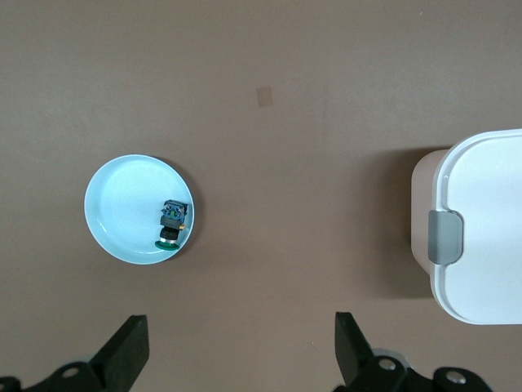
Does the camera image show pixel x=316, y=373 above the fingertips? no
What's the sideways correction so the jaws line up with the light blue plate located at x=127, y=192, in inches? left 8.7
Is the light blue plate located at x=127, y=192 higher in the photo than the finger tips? yes
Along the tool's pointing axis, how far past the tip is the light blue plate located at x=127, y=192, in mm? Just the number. 375
